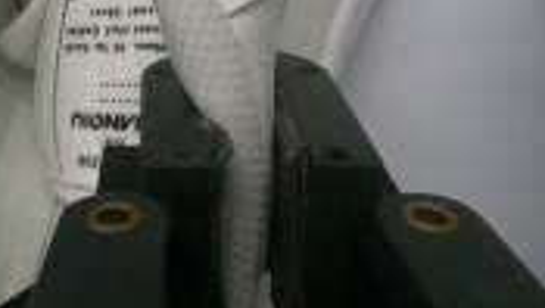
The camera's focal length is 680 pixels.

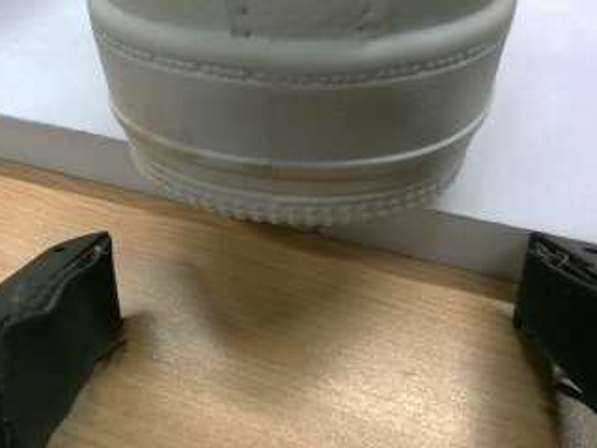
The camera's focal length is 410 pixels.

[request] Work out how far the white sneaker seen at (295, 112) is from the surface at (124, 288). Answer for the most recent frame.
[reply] approx 7 cm
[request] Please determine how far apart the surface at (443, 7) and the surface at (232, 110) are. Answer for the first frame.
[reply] Just about 12 cm.
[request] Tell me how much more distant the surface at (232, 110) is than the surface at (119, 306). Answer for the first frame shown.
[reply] It's 3 cm deeper.
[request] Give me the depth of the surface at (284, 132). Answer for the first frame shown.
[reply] 9 cm, roughly.
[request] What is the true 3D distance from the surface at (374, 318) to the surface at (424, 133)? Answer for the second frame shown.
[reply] Around 5 cm.
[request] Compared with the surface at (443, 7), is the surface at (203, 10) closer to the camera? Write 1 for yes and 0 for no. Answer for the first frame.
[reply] 1
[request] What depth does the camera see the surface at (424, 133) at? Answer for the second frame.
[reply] The depth is 7 cm.
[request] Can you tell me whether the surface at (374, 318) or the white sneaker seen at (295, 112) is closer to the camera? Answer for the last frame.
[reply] Looks like the white sneaker seen at (295, 112).
